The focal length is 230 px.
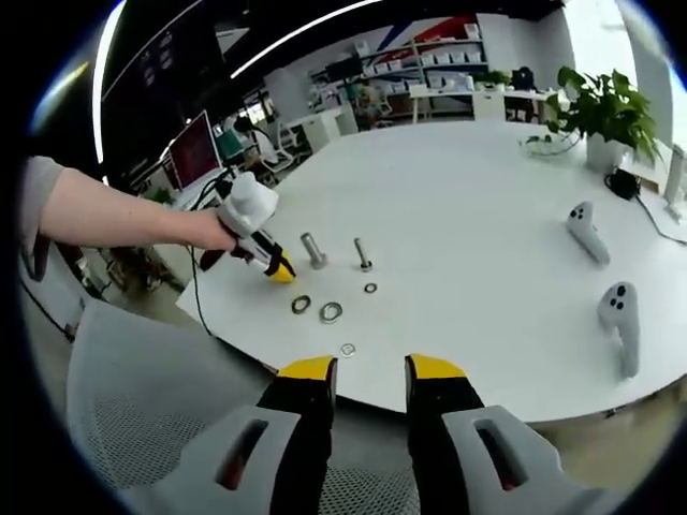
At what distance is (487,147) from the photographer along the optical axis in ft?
1.971

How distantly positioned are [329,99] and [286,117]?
1.148 m

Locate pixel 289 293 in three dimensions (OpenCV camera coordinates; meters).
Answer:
(-0.124, 0.063, 0.383)

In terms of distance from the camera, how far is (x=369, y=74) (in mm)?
3937

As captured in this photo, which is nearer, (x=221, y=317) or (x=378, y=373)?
(x=378, y=373)

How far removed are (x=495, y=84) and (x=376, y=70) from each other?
301.9 cm

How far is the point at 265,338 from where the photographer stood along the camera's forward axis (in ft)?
1.060

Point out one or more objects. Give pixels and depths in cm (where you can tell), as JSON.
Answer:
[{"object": "thick stud", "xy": [313, 249], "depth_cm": 38.6}, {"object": "potted plant", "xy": [608, 107]}, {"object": "thin stud", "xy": [363, 253], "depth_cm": 35.1}]

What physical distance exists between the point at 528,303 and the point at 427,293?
0.474 ft

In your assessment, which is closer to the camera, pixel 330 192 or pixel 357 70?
pixel 330 192

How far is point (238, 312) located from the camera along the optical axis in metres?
0.383

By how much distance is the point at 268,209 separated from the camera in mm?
294

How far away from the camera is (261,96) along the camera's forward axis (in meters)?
4.003

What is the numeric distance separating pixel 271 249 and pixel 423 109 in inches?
199.38

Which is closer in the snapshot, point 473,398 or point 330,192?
point 473,398

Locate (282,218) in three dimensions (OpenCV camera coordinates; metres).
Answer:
(-0.218, -0.110, 0.609)

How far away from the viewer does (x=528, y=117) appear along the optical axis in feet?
7.824

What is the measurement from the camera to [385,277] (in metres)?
0.345
